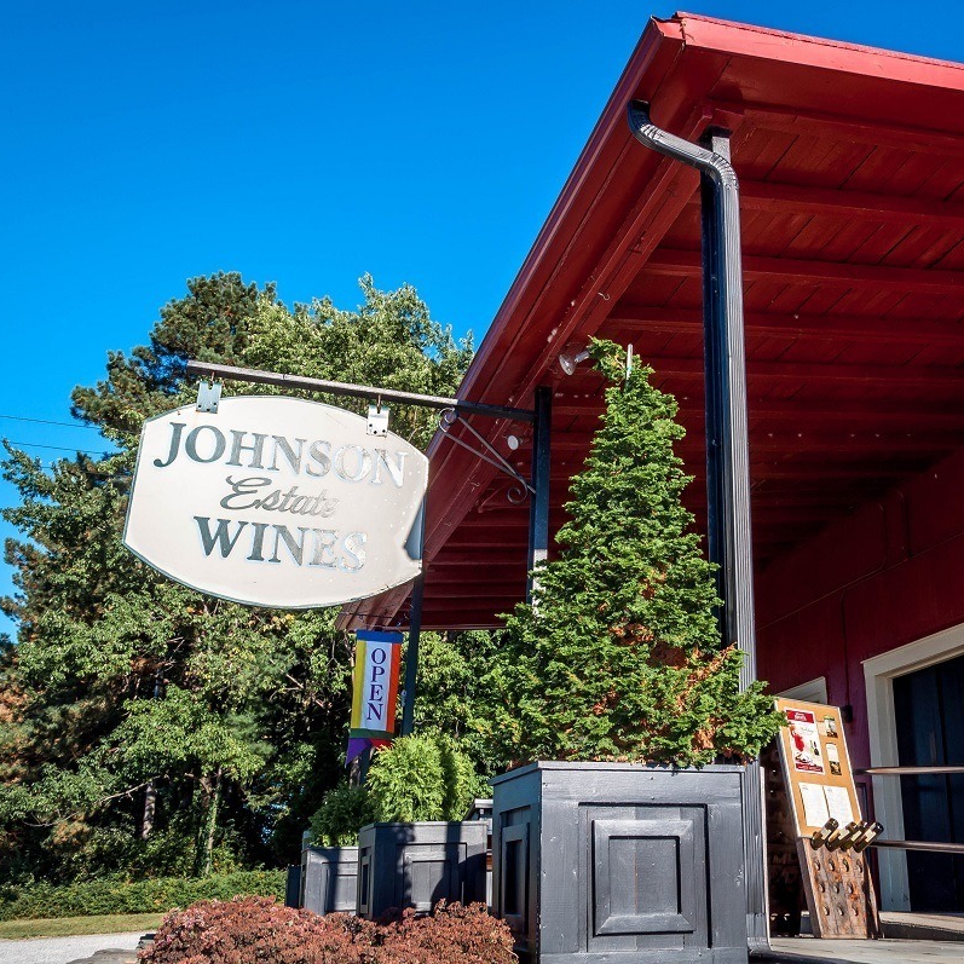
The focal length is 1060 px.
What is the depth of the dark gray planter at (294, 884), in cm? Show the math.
Edges: (295, 865), (292, 907)
True size ≈ 38.3 cm
Size in the image = √((295 - 292)² + (907 - 865)²) = 42 px
Distance = focal length × true size / size in the image = 1060 × 38.3 / 42 = 966.6 cm
